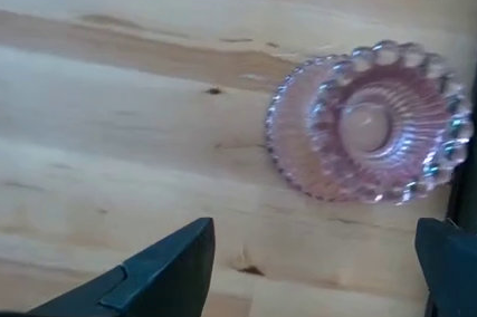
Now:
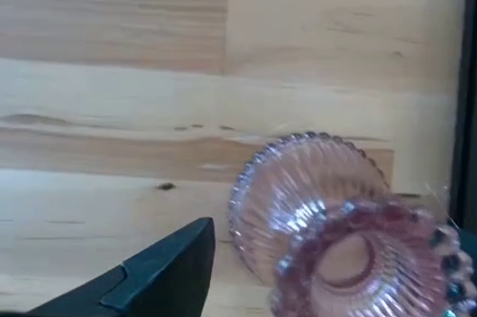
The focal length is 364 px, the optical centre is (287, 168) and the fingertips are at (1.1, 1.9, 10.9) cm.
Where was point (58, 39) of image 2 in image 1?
out of view
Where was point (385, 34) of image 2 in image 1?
out of view
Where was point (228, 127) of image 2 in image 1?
[273, 44]
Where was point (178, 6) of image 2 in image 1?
out of view
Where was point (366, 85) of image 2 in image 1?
[401, 19]
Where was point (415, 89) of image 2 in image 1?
[443, 27]
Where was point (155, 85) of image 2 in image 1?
[214, 0]
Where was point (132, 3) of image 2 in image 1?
out of view
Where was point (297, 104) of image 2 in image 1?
[337, 29]
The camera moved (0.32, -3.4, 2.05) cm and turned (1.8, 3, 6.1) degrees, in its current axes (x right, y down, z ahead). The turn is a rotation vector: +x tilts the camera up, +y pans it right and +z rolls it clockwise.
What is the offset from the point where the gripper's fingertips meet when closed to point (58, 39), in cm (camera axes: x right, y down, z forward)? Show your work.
In image 1: out of view, so can't triangulate
Estimated depth ≈ 14.0 cm
Right of the camera ≈ -9.0 cm
Down from the camera ≈ -5.0 cm
From the fingertips = (right, down, depth) − fingertips = (-9.0, -5.0, 14.0) − (1.1, 1.9, 10.9) = (-10.1, -6.9, 3.1) cm
Between the fingers? no
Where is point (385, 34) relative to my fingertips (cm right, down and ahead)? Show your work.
In image 1: out of view, so can't triangulate
Estimated depth ≈ 14.9 cm
Right of the camera = (x − centre x) × depth ÷ focal length = (385 − 287) × 14.9 ÷ 364 = 4.0 cm
Down from the camera = (y − centre y) × depth ÷ focal length = (34 − 168) × 14.9 ÷ 364 = -5.5 cm
From the fingertips = (right, down, depth) − fingertips = (4.0, -5.5, 14.9) − (1.1, 1.9, 10.9) = (2.9, -7.4, 4.0) cm
Between the fingers? no
